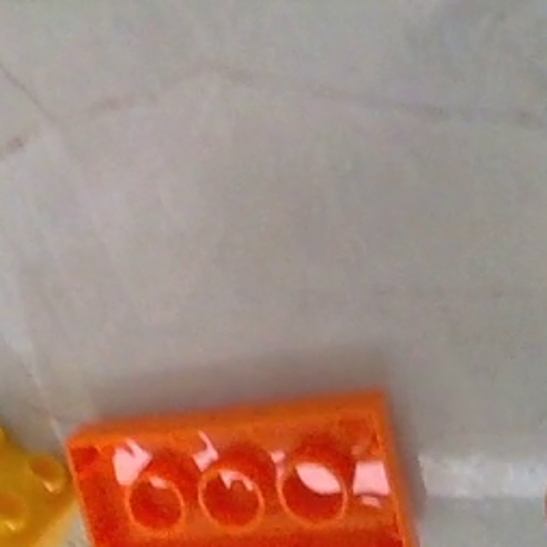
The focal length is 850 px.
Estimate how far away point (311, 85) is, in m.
0.16
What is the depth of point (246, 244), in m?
0.17
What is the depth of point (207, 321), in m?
0.17
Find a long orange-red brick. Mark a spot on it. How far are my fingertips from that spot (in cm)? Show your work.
Where the fingertips would meet: at (167, 474), depth ≈ 9.3 cm
Long orange-red brick: at (244, 487), depth ≈ 16.4 cm
Forward = object depth - fingertip depth = 16.4 - 9.3 = 7.1 cm
Right of the fingertips ≈ 1.6 cm
Down from the fingertips ≈ 2.9 cm
Straight-line distance = √(forward² + right² + down²) = √(7.1² + 1.6² + 2.9²) = 7.8 cm
